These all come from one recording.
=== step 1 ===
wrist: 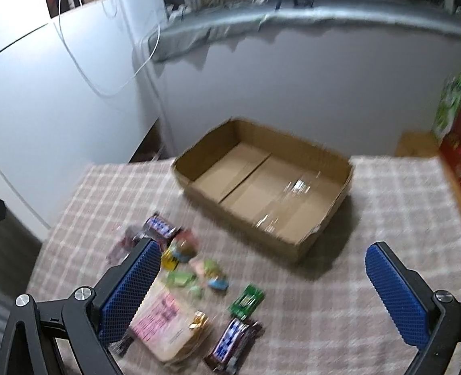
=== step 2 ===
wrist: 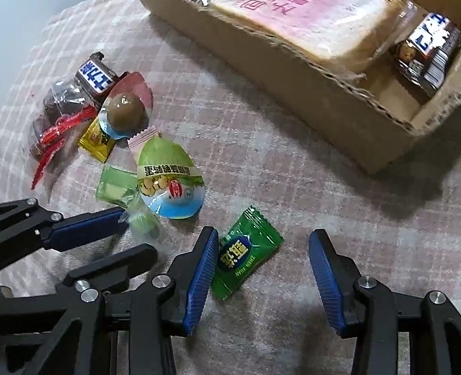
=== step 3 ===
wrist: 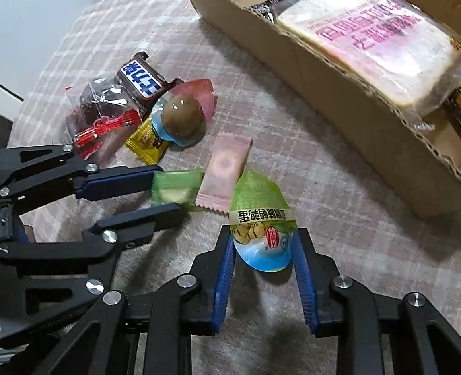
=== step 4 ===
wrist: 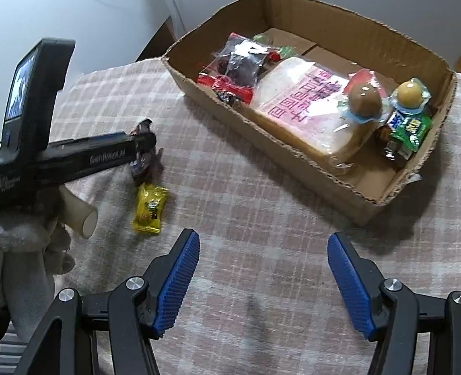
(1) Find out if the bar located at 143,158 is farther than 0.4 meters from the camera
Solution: no
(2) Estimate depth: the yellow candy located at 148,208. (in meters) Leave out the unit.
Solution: 0.229
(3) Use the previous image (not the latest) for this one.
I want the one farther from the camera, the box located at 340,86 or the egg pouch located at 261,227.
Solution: egg pouch
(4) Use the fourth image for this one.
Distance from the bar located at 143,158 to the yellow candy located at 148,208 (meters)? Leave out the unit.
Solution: 0.053
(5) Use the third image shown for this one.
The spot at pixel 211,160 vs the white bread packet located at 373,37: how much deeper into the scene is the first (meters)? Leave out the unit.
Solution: 0.058
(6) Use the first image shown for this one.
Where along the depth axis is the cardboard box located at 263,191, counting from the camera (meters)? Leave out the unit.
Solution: 0.407
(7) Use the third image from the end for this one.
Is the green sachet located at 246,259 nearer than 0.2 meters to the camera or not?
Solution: yes
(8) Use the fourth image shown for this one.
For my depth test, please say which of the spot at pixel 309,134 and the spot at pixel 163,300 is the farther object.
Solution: spot at pixel 309,134
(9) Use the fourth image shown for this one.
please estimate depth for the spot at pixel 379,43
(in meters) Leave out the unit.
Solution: 0.185
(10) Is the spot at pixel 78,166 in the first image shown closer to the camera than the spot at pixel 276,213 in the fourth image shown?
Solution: no
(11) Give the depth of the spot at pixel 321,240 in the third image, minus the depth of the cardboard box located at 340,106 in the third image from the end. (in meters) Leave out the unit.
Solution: 0.044
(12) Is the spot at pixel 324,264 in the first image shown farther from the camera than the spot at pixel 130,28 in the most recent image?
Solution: no
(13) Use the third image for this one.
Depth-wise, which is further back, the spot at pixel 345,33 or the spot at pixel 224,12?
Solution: spot at pixel 224,12
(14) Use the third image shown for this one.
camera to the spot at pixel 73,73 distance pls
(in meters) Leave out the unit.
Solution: 0.246
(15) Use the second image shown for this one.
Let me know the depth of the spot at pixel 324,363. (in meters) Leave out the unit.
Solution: 0.104
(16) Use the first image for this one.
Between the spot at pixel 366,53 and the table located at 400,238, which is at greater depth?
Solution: spot at pixel 366,53
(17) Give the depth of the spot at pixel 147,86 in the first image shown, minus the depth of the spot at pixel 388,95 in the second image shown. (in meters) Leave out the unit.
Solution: 0.726
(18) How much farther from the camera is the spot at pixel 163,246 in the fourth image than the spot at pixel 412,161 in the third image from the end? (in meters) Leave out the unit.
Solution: 0.106
